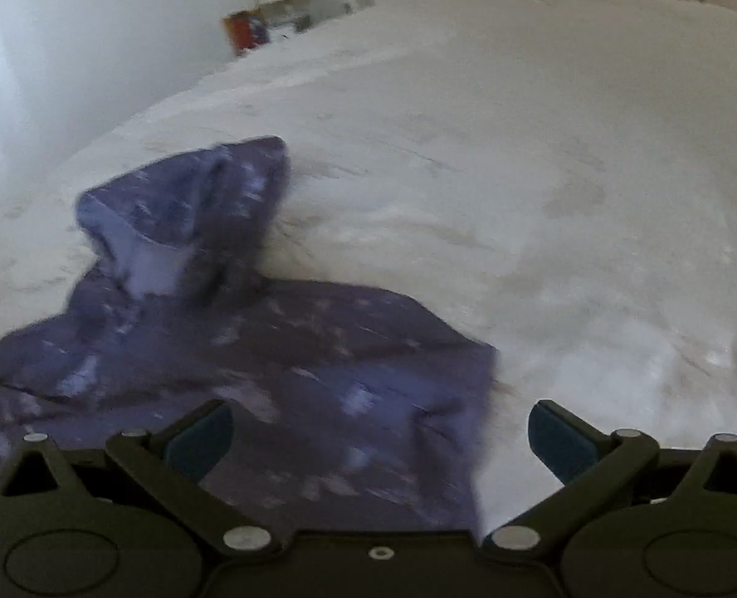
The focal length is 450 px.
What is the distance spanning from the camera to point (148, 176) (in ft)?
1.254

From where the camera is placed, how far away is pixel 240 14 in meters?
1.224

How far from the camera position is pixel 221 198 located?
13.59 inches

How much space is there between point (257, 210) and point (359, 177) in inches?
4.99

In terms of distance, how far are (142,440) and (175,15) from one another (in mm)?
1607

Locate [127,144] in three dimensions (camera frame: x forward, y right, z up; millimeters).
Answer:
(690, -426, 271)

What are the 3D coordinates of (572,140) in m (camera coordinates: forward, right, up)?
(0.403, 0.202, 0.160)

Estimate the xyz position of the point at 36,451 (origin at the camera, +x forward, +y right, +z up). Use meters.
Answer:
(0.072, -0.069, -0.031)

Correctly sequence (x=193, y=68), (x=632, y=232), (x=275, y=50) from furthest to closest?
(x=193, y=68) > (x=275, y=50) > (x=632, y=232)

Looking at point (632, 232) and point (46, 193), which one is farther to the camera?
point (46, 193)

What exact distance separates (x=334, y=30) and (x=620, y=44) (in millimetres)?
616

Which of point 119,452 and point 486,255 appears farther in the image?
point 486,255

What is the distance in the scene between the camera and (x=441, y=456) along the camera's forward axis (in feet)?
0.680

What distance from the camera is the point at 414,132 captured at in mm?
479

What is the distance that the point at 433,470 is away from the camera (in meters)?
0.203

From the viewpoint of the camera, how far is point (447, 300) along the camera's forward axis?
0.297 metres

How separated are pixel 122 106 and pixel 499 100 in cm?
128.1

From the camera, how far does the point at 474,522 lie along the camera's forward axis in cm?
17.8

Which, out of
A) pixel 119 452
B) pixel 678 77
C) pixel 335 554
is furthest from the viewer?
pixel 678 77

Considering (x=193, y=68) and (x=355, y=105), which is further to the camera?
(x=193, y=68)

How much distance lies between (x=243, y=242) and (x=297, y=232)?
6.4 centimetres

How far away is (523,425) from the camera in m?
0.213

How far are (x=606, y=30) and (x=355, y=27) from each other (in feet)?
1.717
